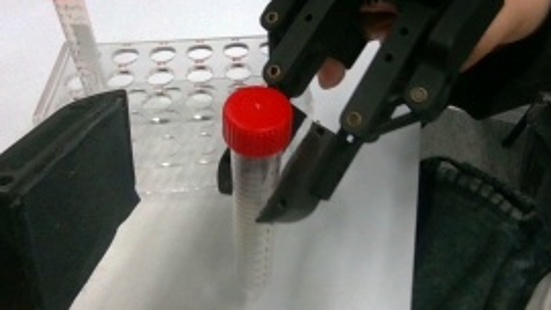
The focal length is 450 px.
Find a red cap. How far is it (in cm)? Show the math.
Location: (258, 111)
Endpoints: (257, 86), (257, 156)
Apparent size = 156 − 86 = 70 px
True size ≈ 2.2 cm
Distance = focal length × true size / apparent size = 450 × 2.2 / 70 = 14.1 cm
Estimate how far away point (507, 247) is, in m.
0.310
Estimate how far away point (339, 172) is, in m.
0.154
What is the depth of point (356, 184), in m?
0.303
